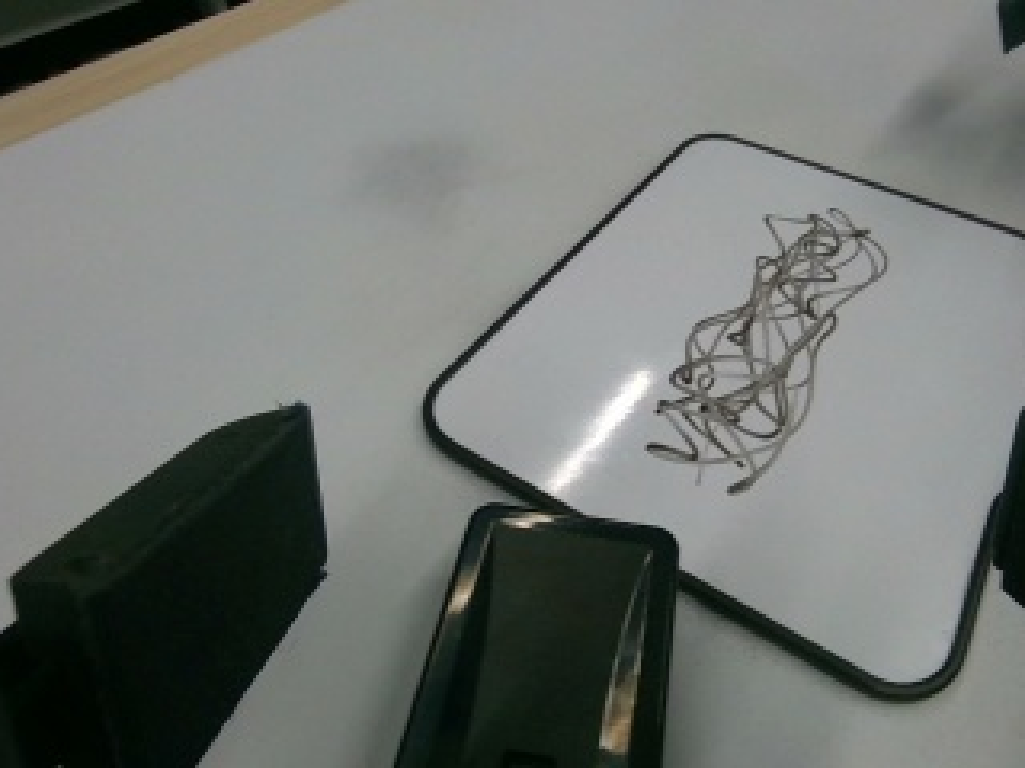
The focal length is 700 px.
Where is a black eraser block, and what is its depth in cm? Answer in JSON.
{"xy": [546, 660], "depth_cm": 13.9}
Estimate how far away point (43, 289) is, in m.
0.248
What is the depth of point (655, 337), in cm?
23.5
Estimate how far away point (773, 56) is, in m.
0.387
